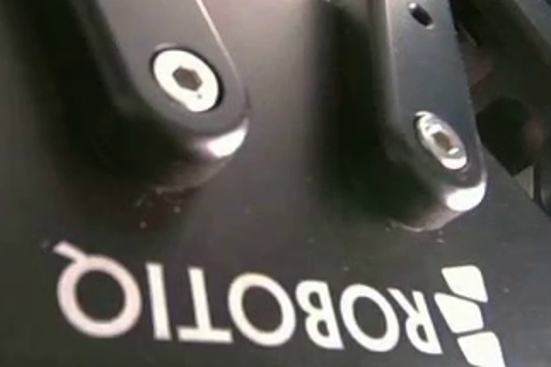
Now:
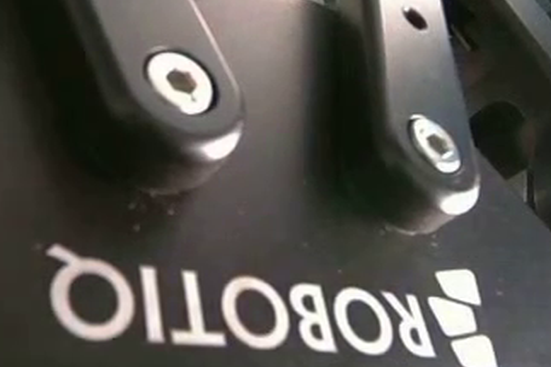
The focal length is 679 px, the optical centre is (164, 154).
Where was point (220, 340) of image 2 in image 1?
moved
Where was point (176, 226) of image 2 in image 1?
moved
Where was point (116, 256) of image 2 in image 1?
moved
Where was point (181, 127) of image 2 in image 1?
moved
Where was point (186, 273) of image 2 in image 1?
moved
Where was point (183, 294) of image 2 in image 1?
moved
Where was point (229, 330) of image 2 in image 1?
moved
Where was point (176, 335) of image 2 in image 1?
moved
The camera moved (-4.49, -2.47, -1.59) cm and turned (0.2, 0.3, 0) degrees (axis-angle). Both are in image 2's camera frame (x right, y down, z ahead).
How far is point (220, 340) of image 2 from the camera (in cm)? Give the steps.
Match in image 1: it moved, so can't triangulate
Estimated depth ≈ 6.0 cm
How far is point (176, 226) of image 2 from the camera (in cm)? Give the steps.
Match in image 1: it moved, so can't triangulate
Estimated depth ≈ 6.5 cm
